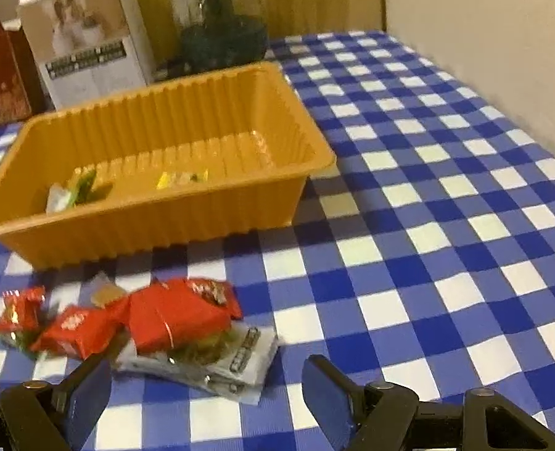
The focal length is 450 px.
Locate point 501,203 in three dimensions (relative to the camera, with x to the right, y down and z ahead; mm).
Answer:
(189, -20, 355)

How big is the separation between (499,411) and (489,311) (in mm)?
212

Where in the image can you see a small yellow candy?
(184,176)

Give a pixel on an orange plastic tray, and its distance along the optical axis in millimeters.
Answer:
[147,100], 444 millimeters

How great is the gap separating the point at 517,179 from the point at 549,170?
0.042 metres

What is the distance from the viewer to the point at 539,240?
31.6cm

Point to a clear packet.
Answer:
[221,359]

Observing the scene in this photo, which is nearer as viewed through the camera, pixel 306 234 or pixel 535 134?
pixel 306 234

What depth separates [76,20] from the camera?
1.627ft

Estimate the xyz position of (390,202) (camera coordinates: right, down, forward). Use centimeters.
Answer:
(9.1, -1.9, 36.6)

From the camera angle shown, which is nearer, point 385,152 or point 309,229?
point 309,229

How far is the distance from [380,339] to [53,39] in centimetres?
51.7

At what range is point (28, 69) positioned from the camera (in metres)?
0.570

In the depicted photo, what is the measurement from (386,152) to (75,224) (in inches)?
11.16

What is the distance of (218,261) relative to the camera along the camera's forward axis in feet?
1.082

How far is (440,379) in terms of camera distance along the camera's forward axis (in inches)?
9.36

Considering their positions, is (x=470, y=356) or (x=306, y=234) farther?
(x=306, y=234)

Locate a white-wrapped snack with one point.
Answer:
[69, 195]

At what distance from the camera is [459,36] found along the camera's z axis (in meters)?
0.526

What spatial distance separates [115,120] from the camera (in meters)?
0.447

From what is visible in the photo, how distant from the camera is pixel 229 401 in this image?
0.239m
